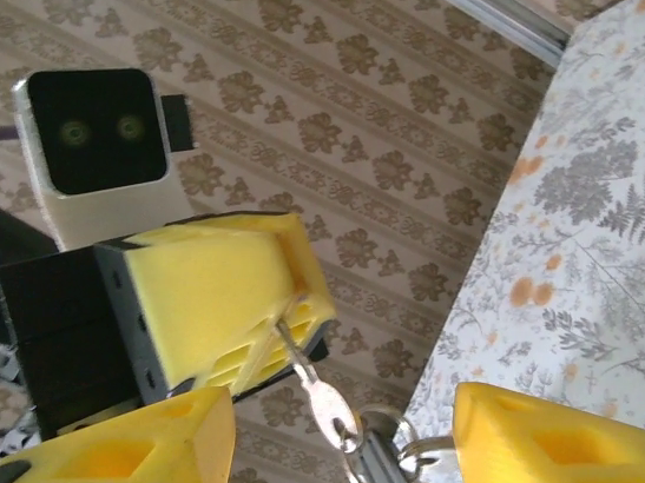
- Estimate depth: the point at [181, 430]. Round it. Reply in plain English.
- The estimated depth of the point at [181, 430] from the camera is 0.07 meters.
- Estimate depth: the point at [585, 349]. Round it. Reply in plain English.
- The estimated depth of the point at [585, 349] from the camera is 0.42 meters.
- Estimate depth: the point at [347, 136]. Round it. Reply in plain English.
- The estimated depth of the point at [347, 136] from the camera is 0.74 meters.
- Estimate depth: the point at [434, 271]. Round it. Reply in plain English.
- The estimated depth of the point at [434, 271] from the camera is 0.78 meters.
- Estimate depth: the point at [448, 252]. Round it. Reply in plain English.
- The estimated depth of the point at [448, 252] from the camera is 0.78 meters.
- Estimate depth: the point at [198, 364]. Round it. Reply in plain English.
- The estimated depth of the point at [198, 364] from the camera is 0.11 meters.
